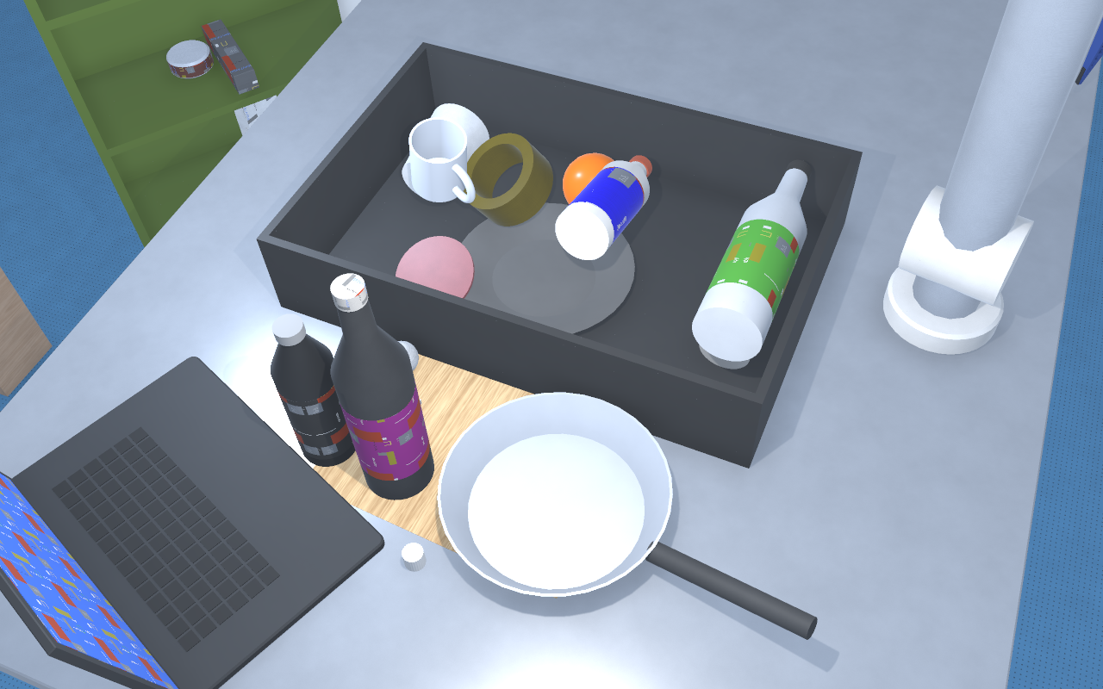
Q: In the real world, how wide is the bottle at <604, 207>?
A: 0.06 metres.
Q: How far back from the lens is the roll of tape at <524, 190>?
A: 1.28 metres.
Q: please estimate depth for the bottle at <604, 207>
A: 1.17 metres.
